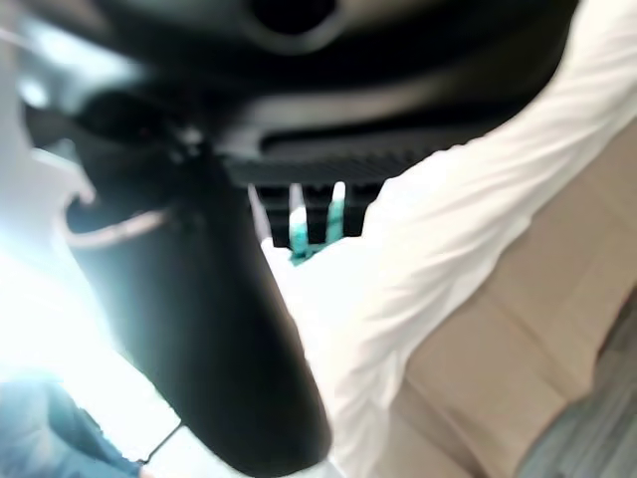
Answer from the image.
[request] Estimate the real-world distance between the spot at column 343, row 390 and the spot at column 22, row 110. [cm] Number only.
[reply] 45.9
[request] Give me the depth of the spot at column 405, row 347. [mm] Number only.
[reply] 424
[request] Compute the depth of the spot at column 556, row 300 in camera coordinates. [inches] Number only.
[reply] 19.9
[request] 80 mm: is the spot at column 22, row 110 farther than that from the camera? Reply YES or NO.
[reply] NO.
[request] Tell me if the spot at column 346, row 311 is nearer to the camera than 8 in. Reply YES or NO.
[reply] NO.
